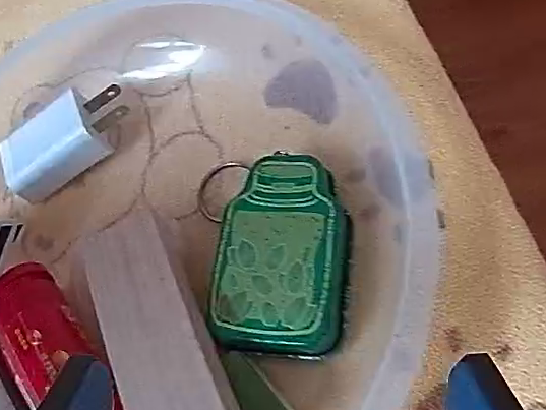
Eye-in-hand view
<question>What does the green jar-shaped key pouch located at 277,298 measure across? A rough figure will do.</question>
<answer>roughly 4 centimetres</answer>
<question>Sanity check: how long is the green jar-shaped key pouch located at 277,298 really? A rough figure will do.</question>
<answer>roughly 7 centimetres</answer>
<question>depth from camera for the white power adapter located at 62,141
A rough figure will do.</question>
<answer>roughly 24 centimetres</answer>
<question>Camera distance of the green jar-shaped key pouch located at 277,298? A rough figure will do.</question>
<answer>roughly 19 centimetres</answer>
